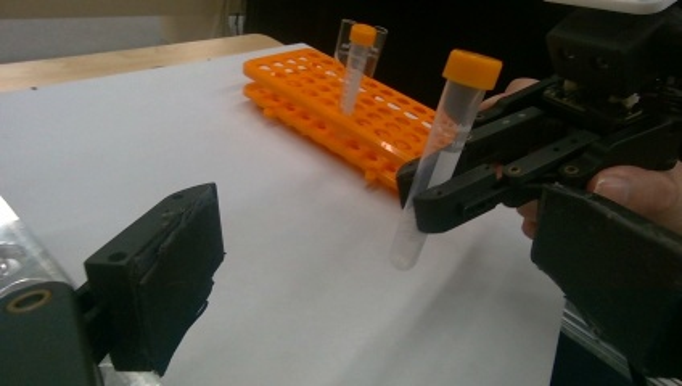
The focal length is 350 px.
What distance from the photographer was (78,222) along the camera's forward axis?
237 mm

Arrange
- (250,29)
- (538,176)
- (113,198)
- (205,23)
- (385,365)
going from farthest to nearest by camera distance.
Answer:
(205,23) → (250,29) → (113,198) → (385,365) → (538,176)

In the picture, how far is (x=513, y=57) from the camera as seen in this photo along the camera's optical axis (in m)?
0.92

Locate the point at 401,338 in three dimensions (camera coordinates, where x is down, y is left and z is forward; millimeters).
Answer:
(97, -40, 232)

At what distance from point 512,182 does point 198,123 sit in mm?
310

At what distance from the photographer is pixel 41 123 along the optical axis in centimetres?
30.2

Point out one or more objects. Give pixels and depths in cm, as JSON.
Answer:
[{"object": "upright orange-capped tube", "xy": [438, 151], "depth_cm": 15.7}]

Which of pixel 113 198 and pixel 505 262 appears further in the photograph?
pixel 505 262

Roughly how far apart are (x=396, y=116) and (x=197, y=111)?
21.3cm

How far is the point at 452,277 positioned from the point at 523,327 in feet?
0.20

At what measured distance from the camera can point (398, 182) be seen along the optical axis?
0.606ft

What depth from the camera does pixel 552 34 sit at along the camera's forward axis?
0.17 meters

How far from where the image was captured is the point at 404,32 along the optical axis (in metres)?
1.10

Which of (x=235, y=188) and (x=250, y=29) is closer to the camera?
(x=235, y=188)

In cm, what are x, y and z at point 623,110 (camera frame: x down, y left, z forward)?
(-3.8, -12.9, 15.8)

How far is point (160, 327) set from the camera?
69mm

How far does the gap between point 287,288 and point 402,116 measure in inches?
8.73

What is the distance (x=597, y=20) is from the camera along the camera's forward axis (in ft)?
0.50
